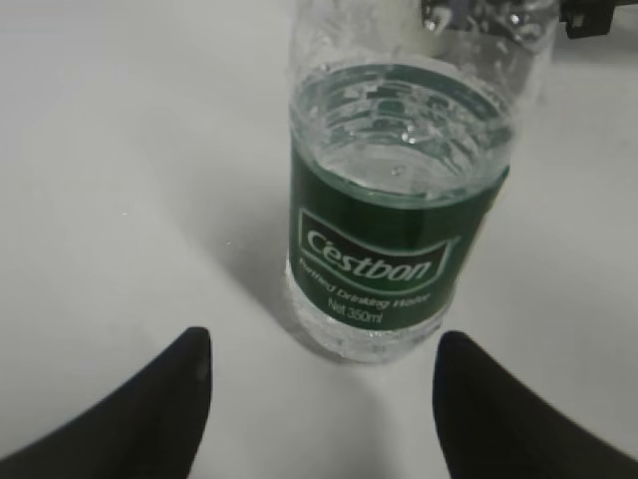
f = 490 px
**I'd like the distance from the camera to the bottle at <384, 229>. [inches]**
4.5 in.

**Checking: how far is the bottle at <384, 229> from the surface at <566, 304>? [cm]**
About 11.3 cm apart.

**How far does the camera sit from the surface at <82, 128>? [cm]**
That's 25.6 cm.

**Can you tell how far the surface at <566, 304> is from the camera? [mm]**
Roughly 188 mm.

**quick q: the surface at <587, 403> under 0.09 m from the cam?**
No.

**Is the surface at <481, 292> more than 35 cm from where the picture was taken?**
No.

